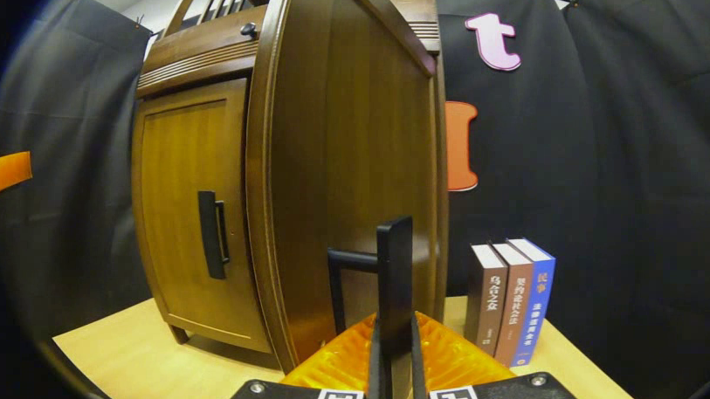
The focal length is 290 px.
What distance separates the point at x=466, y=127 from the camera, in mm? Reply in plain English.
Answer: The estimated depth of the point at x=466, y=127 from the camera is 803 millimetres.
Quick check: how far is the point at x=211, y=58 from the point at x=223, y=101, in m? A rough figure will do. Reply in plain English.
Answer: A straight line from the point at x=211, y=58 to the point at x=223, y=101 would be 0.10 metres long.
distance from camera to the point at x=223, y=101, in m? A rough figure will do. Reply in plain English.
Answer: The z-distance from the camera to the point at x=223, y=101 is 0.40 metres.
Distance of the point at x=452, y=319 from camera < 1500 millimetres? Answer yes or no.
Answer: yes
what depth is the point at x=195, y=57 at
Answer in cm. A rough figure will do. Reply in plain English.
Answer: Seen from the camera, the point at x=195, y=57 lies at a depth of 39 centimetres.
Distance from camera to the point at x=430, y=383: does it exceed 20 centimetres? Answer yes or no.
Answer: no
